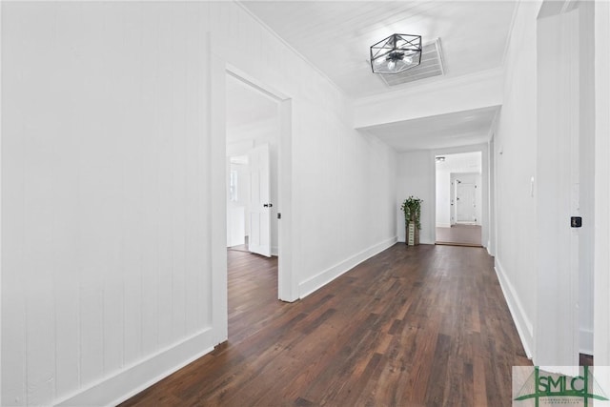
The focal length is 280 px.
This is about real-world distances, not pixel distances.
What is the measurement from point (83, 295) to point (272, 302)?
1849mm

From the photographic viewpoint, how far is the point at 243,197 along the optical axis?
24.5ft

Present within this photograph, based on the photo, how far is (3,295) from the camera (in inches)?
45.4

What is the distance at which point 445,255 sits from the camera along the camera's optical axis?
5.24 meters

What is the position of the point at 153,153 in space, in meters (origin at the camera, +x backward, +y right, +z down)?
(-1.70, -0.92, -0.30)

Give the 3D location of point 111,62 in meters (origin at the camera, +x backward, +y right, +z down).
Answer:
(-1.50, -1.04, -0.76)

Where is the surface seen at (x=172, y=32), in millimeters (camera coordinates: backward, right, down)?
(-1805, -857, -1107)

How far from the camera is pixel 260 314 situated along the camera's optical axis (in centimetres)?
269

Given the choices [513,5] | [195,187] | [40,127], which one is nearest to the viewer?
[40,127]

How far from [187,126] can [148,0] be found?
2.43ft

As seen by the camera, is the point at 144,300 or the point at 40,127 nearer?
the point at 40,127

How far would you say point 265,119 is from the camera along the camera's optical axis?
5574mm

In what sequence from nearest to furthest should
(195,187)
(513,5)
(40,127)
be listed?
(40,127)
(195,187)
(513,5)

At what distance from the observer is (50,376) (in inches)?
50.5

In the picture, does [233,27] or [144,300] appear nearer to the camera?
[144,300]

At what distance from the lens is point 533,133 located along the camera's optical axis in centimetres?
178

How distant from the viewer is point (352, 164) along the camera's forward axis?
442 centimetres

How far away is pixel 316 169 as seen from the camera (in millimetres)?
3467

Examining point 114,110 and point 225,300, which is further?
point 225,300

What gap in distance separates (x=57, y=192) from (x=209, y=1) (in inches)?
66.6

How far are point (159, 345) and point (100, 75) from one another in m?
1.59

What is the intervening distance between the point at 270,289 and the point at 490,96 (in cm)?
362

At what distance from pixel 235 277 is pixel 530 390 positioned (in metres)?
3.23
